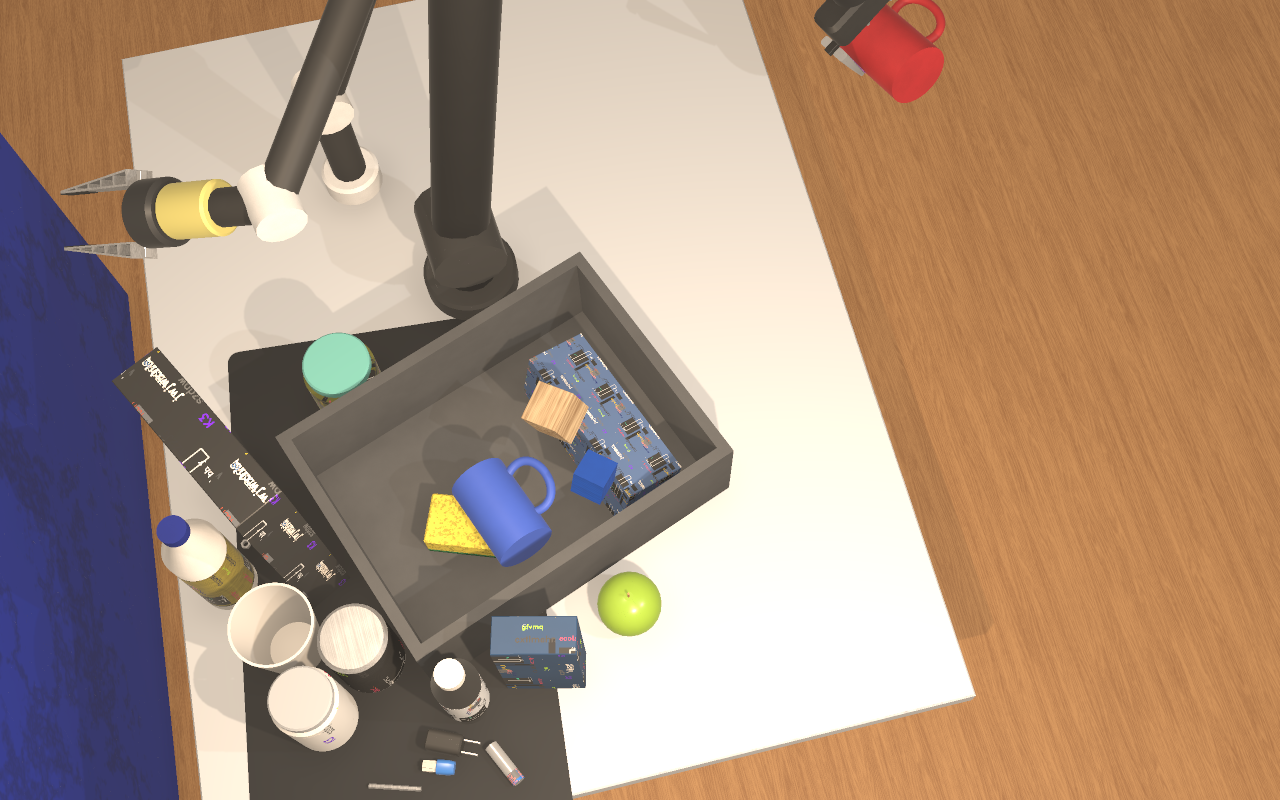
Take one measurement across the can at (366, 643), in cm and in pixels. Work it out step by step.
Actual span: about 7.1 cm
Opposite edges: (336, 673), (387, 623)
Span in the image = sqrt((387 - 336)^2 + (673 - 623)^2) = 71 px
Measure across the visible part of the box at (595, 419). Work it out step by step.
Actual span: about 20.6 cm
Opposite edges: (546, 350), (648, 492)
Span in the image = sqrt((648 - 546)^2 + (492 - 350)^2) = 175 px
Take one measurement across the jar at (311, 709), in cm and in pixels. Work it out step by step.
Actual span: about 6.9 cm
Opposite edges: (289, 735), (336, 681)
Span in the image = sqrt((336 - 289)^2 + (735 - 681)^2) = 72 px
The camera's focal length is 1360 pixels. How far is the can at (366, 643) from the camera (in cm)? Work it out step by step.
Distance = focal length * actual span / span in the image = 1360 * 7.1 / 71 = 136.0 cm
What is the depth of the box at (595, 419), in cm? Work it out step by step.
Distance = focal length * actual span / span in the image = 1360 * 20.6 / 175 = 160.1 cm
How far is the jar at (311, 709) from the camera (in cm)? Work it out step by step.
Distance = focal length * actual span / span in the image = 1360 * 6.9 / 72 = 130.3 cm
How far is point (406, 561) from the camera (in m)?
1.547
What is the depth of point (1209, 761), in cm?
204.1
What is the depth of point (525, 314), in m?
1.582
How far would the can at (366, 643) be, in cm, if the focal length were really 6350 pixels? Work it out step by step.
Distance = focal length * actual span / span in the image = 6350 * 7.1 / 71 = 635.0 cm
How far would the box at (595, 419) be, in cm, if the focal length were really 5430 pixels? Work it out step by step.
Distance = focal length * actual span / span in the image = 5430 * 20.6 / 175 = 639.2 cm
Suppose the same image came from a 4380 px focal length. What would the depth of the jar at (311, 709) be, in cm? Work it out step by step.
Distance = focal length * actual span / span in the image = 4380 * 6.9 / 72 = 419.8 cm
